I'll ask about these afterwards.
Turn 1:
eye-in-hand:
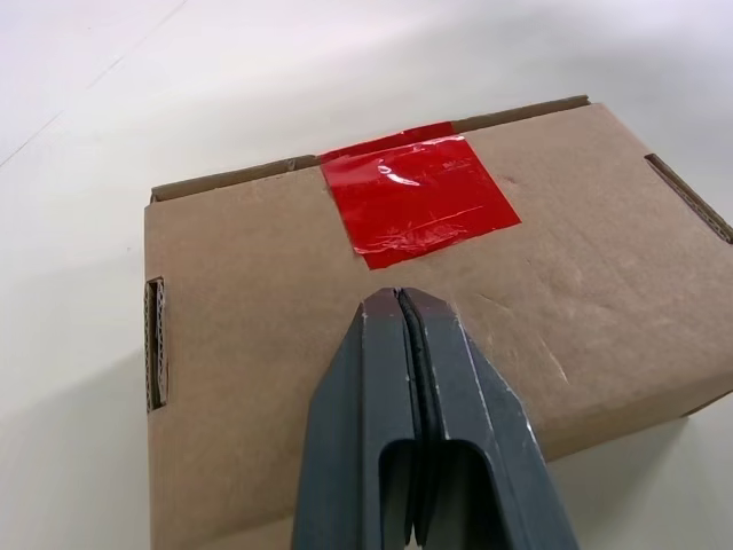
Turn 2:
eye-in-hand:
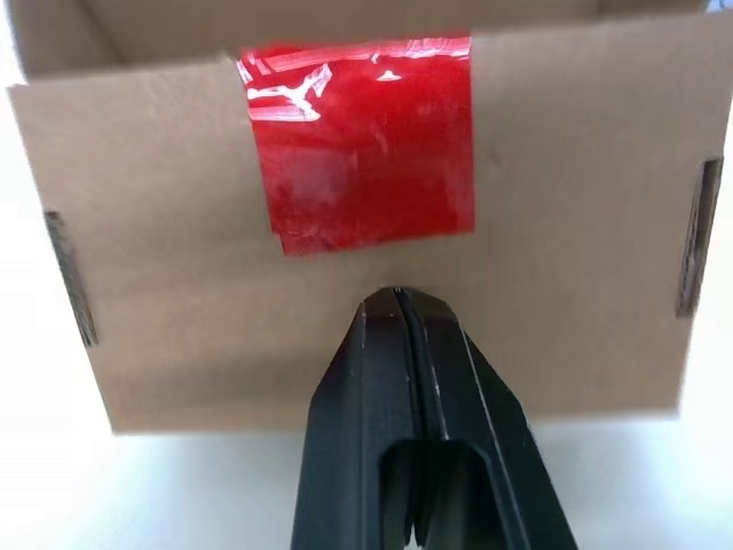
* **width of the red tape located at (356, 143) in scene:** 4.1 centimeters
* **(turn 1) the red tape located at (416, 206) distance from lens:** 12.2 centimeters
